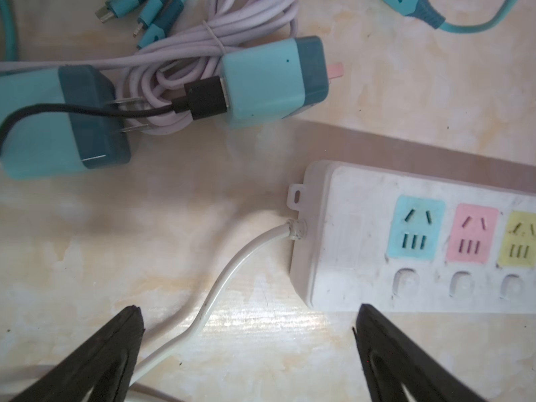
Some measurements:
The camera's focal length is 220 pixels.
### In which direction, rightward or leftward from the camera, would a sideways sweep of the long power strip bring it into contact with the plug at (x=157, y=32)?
leftward

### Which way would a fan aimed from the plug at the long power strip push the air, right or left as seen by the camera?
right

